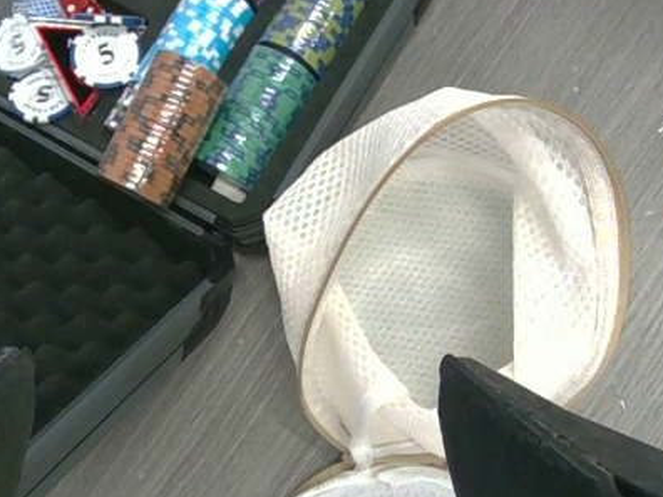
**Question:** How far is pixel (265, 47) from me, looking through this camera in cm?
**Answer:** Approx. 37.3cm

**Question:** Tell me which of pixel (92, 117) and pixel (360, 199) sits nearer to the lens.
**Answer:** Pixel (360, 199)

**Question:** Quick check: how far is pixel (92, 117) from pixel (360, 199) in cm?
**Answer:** Approx. 16.8cm

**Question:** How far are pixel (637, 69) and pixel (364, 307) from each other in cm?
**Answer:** Approx. 19.8cm

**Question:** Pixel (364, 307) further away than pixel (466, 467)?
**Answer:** Yes

